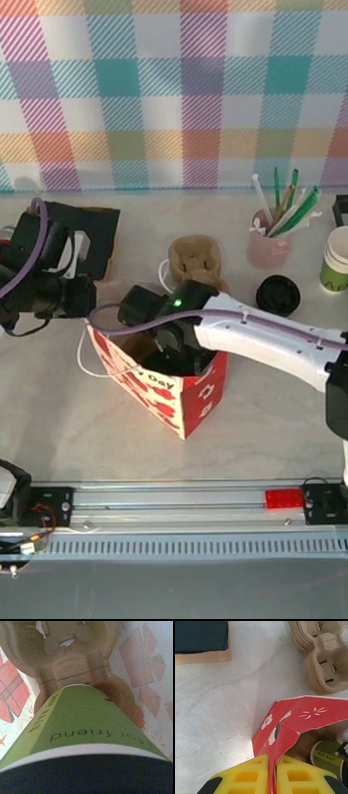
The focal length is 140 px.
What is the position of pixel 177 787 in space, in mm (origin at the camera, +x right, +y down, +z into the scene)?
(-173, 164, 300)

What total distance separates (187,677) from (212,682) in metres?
0.054

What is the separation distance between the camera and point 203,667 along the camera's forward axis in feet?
1.073

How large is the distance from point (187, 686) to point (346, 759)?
325 mm

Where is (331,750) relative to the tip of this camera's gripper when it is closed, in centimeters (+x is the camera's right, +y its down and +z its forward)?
(11.4, 4.0, 14.3)

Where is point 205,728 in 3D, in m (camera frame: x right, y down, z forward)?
(-0.121, 0.045, 0.318)

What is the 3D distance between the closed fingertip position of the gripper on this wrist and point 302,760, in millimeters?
238

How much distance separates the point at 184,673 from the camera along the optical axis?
0.320 meters

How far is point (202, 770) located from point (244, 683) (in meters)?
0.213

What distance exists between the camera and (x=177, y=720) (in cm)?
31.1

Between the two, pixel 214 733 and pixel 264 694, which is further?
pixel 264 694

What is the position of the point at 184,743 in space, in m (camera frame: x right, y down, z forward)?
(-0.163, 0.077, 0.309)

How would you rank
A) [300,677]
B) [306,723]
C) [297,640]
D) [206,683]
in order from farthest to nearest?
[300,677], [206,683], [297,640], [306,723]

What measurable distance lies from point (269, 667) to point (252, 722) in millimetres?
142

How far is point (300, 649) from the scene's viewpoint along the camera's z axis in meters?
0.334

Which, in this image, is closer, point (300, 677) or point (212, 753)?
point (212, 753)

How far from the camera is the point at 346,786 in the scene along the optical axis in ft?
0.600

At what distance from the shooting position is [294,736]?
8.3 cm

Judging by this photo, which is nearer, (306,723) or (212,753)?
(306,723)

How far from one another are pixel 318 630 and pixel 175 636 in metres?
0.308

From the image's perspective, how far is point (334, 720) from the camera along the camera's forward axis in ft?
0.285

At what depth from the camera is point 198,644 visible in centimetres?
27.9

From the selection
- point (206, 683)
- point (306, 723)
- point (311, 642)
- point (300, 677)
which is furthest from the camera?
point (300, 677)

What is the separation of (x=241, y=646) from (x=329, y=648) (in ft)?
0.662

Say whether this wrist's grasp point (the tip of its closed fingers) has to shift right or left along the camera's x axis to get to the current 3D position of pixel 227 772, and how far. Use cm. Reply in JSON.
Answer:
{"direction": "left", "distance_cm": 2.3}

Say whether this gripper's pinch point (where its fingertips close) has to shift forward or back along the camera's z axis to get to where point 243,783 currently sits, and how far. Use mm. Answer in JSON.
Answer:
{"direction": "back", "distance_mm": 33}

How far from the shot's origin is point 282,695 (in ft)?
1.149
